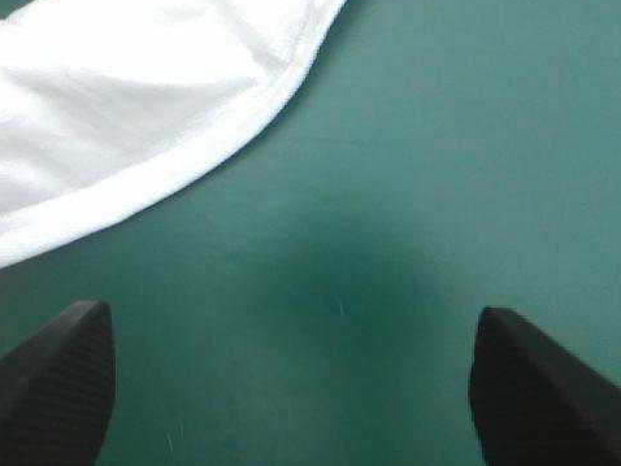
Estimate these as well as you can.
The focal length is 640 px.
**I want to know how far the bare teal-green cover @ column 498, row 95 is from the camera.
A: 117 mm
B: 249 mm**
B

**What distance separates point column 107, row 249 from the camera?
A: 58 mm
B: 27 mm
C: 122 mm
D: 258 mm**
D

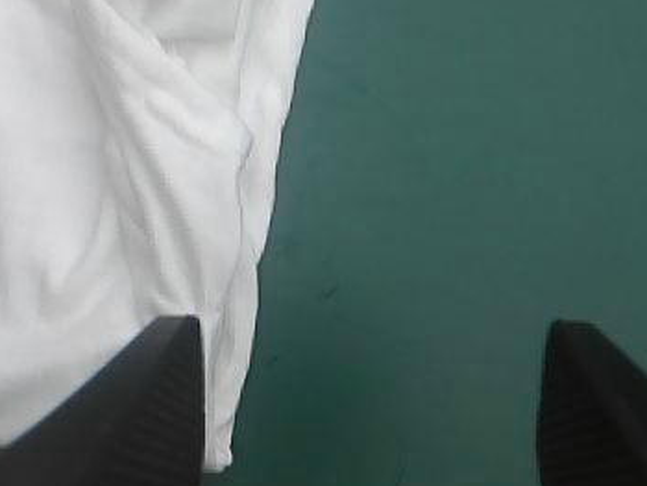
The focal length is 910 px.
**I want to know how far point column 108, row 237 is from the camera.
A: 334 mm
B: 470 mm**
A

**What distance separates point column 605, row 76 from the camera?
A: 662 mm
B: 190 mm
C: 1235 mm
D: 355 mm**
D

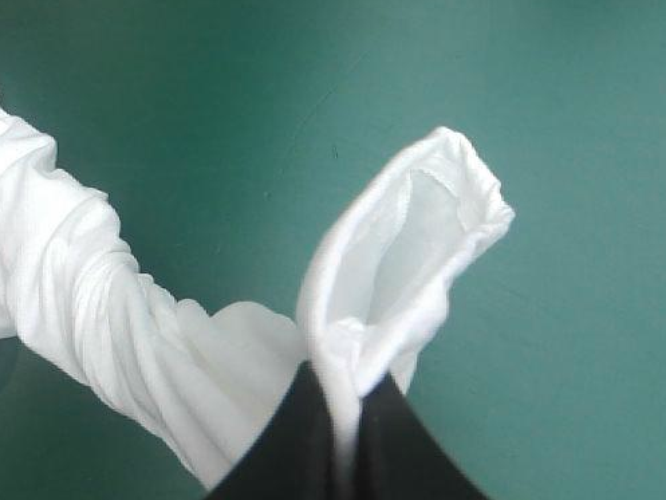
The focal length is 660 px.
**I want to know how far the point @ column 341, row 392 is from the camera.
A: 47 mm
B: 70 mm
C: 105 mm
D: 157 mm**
C

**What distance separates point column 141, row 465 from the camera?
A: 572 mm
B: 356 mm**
B

